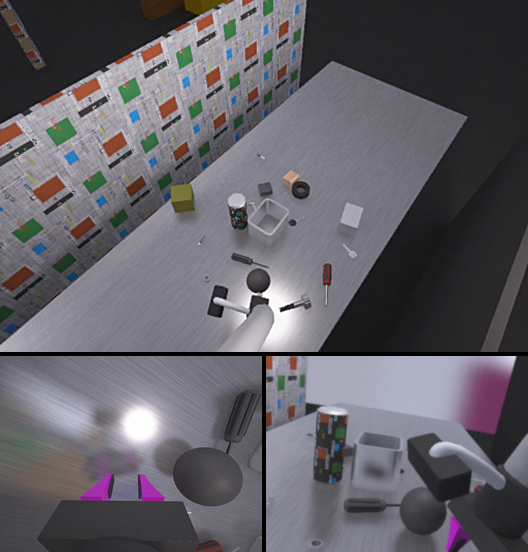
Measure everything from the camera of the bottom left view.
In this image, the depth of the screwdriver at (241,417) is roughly fourteen centimetres.
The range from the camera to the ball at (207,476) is ten centimetres.
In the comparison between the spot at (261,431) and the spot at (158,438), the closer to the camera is the spot at (158,438).
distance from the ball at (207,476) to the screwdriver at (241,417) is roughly ten centimetres
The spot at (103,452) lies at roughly fourteen centimetres from the camera.
